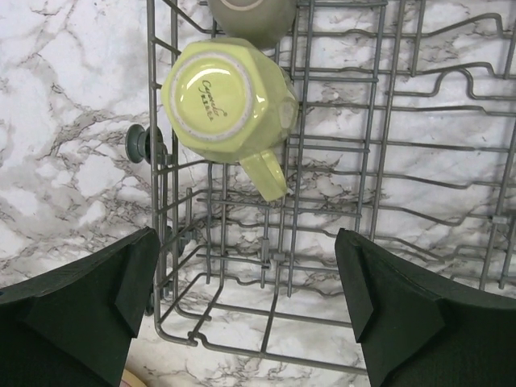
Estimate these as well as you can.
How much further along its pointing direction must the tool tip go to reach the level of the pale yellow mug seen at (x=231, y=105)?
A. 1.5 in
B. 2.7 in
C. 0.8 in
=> B
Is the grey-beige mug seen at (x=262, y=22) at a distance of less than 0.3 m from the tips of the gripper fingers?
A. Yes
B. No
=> A
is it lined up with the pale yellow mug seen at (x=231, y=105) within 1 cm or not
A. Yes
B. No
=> B
